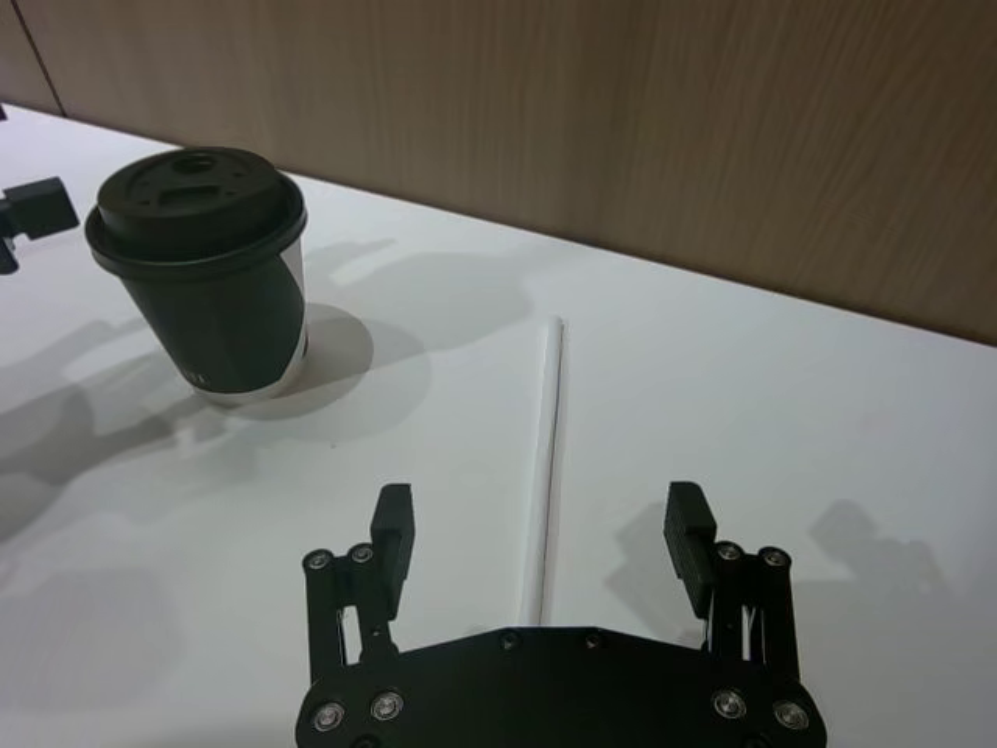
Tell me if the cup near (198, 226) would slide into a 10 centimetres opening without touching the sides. Yes
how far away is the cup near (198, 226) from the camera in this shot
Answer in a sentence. Looking through the camera, the cup near (198, 226) is about 0.226 metres away.
